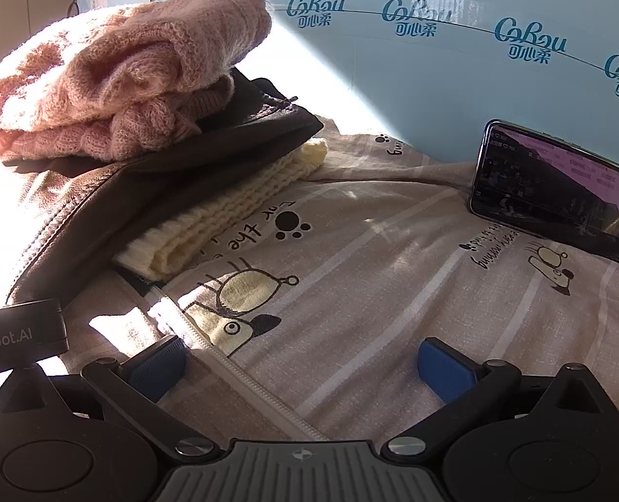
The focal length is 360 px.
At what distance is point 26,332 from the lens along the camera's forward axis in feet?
0.279

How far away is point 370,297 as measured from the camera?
6.60 inches

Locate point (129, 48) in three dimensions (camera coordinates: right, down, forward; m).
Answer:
(-0.081, -0.092, 0.130)

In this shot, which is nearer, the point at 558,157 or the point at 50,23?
the point at 558,157

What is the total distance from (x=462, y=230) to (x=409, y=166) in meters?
0.071

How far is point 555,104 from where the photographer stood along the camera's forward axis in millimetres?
198

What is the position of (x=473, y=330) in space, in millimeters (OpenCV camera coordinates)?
(74, 35, 149)

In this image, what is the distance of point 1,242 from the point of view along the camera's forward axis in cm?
14.3

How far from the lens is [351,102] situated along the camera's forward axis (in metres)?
0.284

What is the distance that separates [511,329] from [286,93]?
0.268 meters

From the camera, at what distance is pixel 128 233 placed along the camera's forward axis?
166 mm

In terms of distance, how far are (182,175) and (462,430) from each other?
0.561 feet

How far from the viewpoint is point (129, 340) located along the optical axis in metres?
0.142

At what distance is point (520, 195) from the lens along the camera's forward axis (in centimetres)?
23.0

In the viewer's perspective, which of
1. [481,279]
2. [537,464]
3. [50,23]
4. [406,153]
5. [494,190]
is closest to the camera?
[537,464]

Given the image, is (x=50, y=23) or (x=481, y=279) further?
(x=50, y=23)

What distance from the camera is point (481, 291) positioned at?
0.166m

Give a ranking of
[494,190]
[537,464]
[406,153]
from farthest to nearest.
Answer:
[406,153] → [494,190] → [537,464]

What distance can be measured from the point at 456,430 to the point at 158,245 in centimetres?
15.0

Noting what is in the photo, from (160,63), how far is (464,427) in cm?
16.5

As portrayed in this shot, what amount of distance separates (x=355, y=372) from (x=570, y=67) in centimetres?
24.4

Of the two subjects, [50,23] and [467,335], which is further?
[50,23]

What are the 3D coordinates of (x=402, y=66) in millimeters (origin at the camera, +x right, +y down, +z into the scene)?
(72, -141, 245)
